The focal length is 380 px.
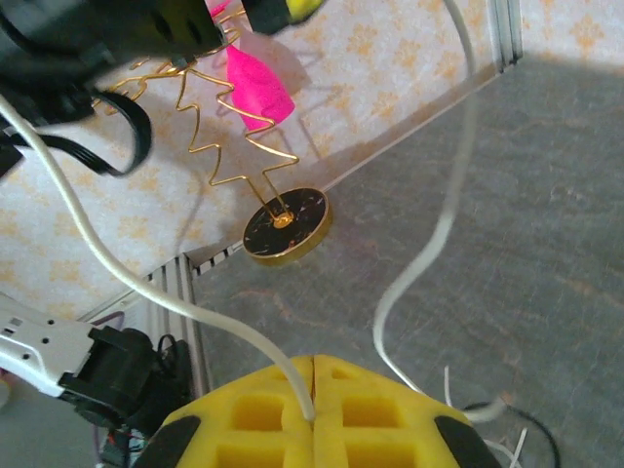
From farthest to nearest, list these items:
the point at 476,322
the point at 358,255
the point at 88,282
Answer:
the point at 88,282 > the point at 358,255 > the point at 476,322

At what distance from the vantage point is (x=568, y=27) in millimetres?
599

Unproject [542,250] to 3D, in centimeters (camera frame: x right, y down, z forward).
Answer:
(24.1, 2.1, 40.3)

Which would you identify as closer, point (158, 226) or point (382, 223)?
point (382, 223)

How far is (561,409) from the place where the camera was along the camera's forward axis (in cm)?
30.1

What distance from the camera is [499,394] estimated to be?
328mm

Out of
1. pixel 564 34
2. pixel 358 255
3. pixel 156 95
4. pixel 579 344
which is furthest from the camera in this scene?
pixel 564 34

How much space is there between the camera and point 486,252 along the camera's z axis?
17.02 inches

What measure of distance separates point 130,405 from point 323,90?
536 millimetres

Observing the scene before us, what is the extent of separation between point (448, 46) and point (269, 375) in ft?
2.48

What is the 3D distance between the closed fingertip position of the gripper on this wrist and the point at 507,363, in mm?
315

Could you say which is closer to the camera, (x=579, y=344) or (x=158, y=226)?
(x=579, y=344)

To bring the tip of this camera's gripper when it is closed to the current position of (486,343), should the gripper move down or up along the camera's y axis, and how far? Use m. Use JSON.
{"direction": "down", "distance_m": 0.073}

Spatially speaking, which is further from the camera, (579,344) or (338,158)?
(338,158)

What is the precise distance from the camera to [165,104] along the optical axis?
1.896ft

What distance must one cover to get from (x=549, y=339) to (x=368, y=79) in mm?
506

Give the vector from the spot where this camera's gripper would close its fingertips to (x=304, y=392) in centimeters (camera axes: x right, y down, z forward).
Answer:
(-0.2, -0.5, -2.3)

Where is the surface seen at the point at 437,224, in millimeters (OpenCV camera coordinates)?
(157, -8, 492)

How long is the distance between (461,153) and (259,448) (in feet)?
1.89

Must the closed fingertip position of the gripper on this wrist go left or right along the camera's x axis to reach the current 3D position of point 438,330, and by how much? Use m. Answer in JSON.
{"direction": "right", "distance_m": 0.126}

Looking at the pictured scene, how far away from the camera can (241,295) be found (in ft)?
1.84

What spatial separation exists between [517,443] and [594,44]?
0.59 meters

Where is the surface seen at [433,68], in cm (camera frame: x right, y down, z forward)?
(21.8, -30.1, 70.3)

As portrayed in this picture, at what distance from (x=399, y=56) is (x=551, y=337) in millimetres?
524

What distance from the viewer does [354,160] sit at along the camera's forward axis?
2.447ft

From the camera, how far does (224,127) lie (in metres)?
0.63

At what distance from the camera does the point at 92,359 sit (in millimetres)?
370
